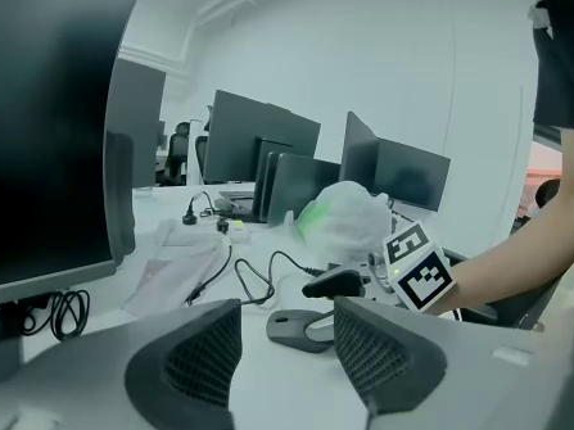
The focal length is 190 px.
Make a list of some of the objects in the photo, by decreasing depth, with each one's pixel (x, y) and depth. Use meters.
- black office chair: [179, 144], 2.068 m
- black computer monitor: [408, 175], 1.093 m
- black office chair: [200, 143], 1.059 m
- black computer monitor: [360, 154], 0.756 m
- black computer monitor: [239, 125], 0.669 m
- white plastic bag: [344, 222], 0.473 m
- white plastic bag: [180, 259], 0.369 m
- black computer monitor: [135, 99], 0.363 m

